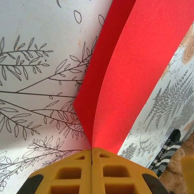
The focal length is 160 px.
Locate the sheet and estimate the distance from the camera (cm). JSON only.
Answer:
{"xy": [139, 60], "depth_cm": 11.5}

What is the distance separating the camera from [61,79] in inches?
3.31

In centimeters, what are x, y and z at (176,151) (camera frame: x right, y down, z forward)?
(21.5, 14.7, 43.7)

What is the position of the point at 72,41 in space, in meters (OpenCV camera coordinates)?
(-0.012, -0.027, 0.078)

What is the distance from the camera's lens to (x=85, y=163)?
2.84 inches

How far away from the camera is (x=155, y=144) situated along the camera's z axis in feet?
0.988

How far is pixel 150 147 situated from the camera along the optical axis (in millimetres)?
289

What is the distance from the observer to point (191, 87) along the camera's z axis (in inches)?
10.64

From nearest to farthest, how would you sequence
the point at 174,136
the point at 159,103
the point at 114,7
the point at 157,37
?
the point at 114,7 → the point at 157,37 → the point at 159,103 → the point at 174,136

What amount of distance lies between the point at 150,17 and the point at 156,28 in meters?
0.014

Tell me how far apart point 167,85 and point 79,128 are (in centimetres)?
13.2

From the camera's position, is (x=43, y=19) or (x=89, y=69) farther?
(x=89, y=69)

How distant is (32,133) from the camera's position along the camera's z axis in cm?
8.8

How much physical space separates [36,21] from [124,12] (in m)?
0.045

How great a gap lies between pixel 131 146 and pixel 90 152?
14.1 centimetres

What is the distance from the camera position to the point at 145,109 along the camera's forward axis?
0.184 m

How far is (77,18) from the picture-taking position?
7.3 centimetres

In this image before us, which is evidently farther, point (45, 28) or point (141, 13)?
point (141, 13)
